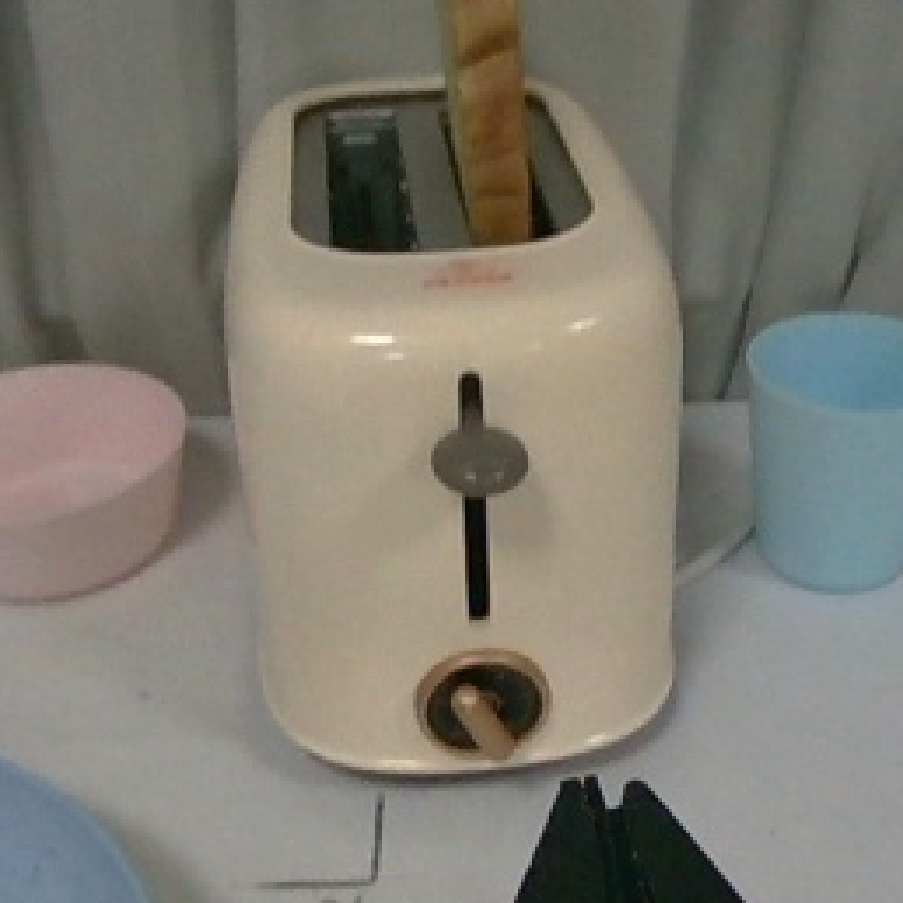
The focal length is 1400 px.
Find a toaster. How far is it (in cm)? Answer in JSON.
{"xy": [453, 407], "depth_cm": 36.3}
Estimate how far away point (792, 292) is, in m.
0.590
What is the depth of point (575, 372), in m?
0.367
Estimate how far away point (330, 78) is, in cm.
52.3
